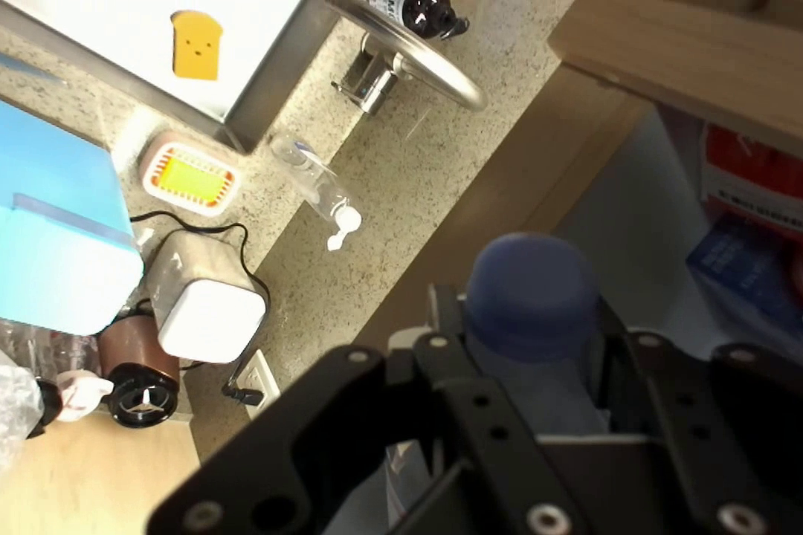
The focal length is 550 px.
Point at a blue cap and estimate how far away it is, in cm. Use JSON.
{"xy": [530, 287], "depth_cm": 15.1}
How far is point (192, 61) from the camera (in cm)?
88.0
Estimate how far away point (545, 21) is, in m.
0.72
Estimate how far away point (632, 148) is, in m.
0.27
